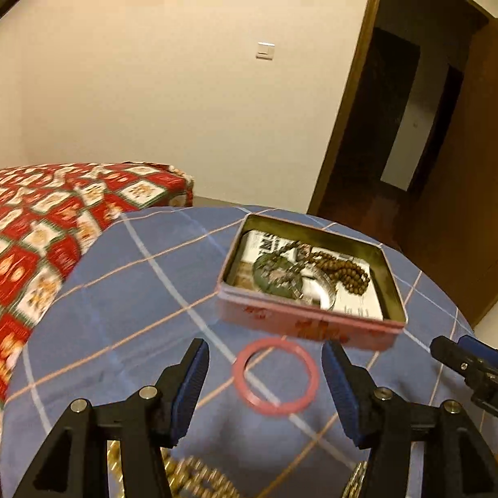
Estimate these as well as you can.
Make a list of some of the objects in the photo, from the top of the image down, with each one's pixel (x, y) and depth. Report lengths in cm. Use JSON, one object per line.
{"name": "green bangle", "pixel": [284, 285], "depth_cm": 29.0}
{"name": "pink metal tin box", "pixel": [260, 310], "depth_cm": 22.5}

